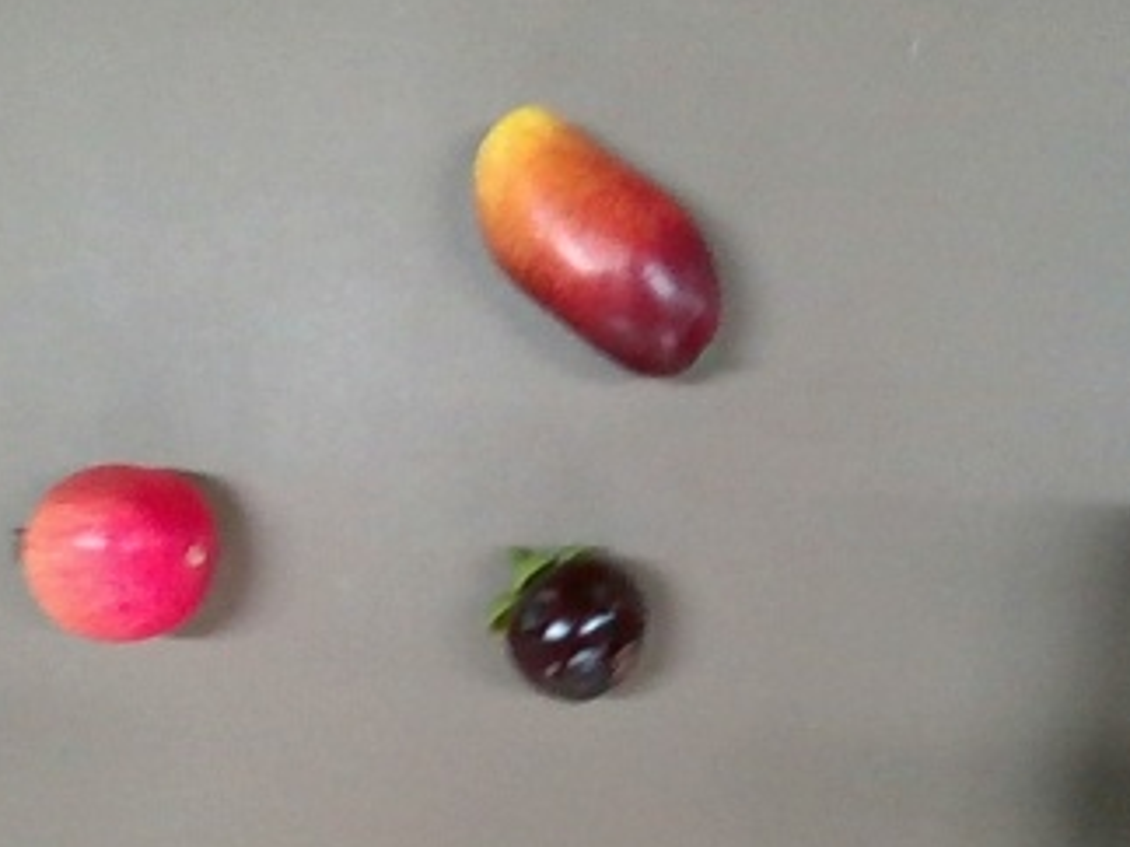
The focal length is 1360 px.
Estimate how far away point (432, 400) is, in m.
0.59
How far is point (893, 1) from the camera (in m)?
0.54
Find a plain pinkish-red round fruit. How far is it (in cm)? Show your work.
Location: (117, 547)
Edges: (22, 551), (215, 551)
Span in the image = 215 - 22 = 193 px
True span: about 7.8 cm
Depth = focal length * true span / span in the image = 1360 * 7.8 / 193 = 55.0 cm
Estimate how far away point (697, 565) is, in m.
0.58
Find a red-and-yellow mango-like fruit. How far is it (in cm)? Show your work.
Location: (575, 225)
Edges: (480, 148), (712, 334)
Span in the image = sqrt((712 - 480)^2 + (334 - 148)^2) = 297 px
True span: about 11.6 cm
Depth = focal length * true span / span in the image = 1360 * 11.6 / 297 = 53.1 cm
